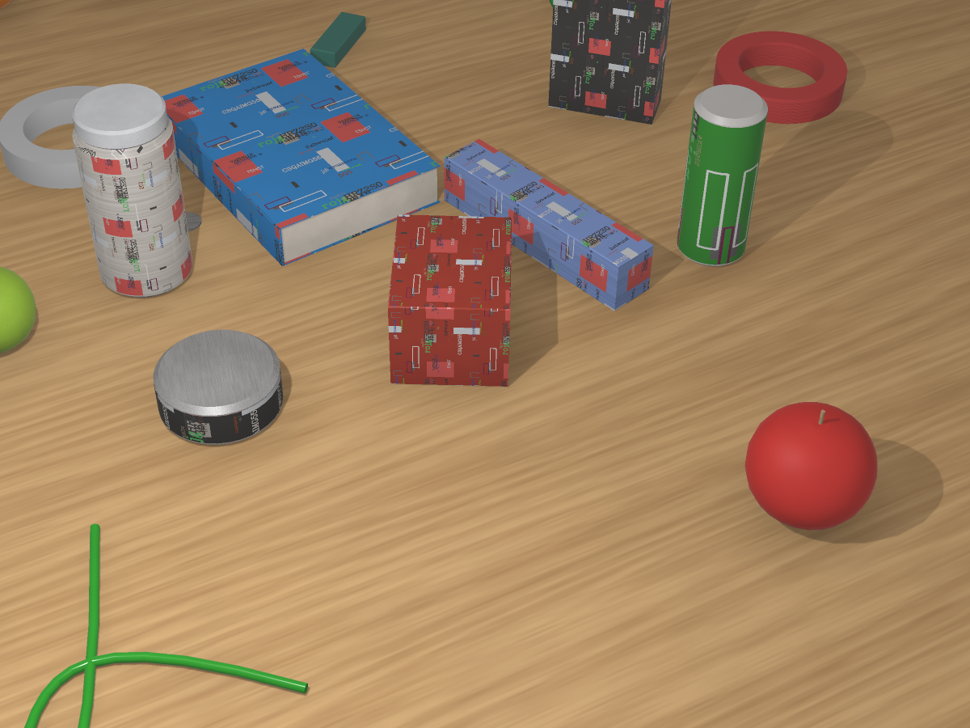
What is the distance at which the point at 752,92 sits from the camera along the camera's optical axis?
1109 millimetres

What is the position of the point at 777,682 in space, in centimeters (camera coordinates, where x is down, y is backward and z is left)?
(18.5, -89.0, -17.0)

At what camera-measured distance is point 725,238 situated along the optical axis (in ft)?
3.776

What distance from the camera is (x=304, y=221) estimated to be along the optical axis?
1.156 metres

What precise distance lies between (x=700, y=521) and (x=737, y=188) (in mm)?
273

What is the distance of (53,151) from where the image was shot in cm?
123.3

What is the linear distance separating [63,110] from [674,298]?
0.547 meters

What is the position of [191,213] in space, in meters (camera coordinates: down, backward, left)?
(-0.119, -1.211, 0.233)

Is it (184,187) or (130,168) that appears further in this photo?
(184,187)

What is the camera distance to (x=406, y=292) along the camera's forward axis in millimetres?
1035

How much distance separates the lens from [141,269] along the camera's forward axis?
111.2 cm

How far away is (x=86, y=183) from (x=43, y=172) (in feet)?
0.565

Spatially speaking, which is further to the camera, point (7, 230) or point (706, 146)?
point (7, 230)

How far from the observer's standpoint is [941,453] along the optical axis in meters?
1.029

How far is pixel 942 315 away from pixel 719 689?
39.2 cm

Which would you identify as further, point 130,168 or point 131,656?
point 130,168

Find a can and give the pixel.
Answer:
[218,387]

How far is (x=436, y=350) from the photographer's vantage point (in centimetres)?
104.9
